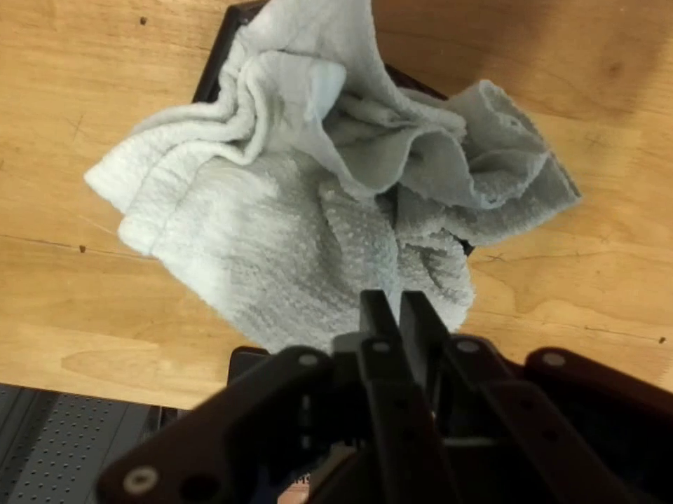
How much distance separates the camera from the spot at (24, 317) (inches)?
16 in
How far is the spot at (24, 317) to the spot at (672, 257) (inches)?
19 in
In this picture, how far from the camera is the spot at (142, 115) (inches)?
13 in
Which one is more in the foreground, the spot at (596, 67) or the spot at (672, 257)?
the spot at (596, 67)
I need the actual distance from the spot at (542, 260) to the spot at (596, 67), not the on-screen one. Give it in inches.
5 in
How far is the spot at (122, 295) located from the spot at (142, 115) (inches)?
6 in
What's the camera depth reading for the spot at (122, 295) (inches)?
15 in
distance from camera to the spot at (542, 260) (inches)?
15 in
